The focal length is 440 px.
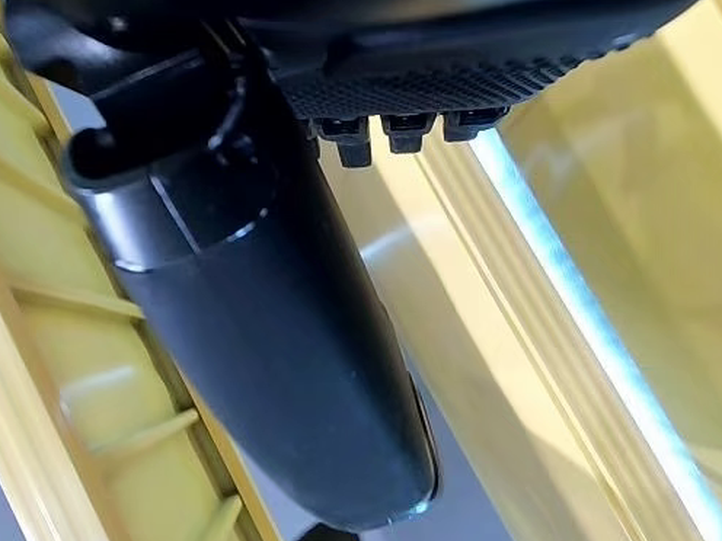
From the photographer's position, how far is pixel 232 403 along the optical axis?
0.242 ft

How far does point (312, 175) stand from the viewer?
6.6cm

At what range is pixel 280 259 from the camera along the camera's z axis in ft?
0.201

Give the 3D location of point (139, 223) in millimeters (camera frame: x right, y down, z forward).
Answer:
(-29, -6, 57)

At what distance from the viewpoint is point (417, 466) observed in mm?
100

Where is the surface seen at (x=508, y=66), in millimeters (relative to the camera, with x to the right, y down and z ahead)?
(22, -30, 64)

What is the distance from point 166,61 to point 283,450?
6.5cm

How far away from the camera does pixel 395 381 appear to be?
0.088 metres

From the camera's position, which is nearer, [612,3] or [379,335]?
[612,3]

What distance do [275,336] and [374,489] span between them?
0.165 feet

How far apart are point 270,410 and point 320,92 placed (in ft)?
0.173

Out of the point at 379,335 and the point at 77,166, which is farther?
the point at 379,335

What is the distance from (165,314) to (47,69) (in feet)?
0.113

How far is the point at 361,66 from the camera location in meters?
0.061

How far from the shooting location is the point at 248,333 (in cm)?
6.5

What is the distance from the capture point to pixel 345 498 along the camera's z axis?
0.094 metres

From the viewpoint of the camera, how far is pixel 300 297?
0.065m

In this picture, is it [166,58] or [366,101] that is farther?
[366,101]

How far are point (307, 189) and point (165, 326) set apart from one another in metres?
0.031

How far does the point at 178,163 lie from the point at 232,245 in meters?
0.012

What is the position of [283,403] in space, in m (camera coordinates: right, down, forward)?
(-0.013, 0.022, 0.073)
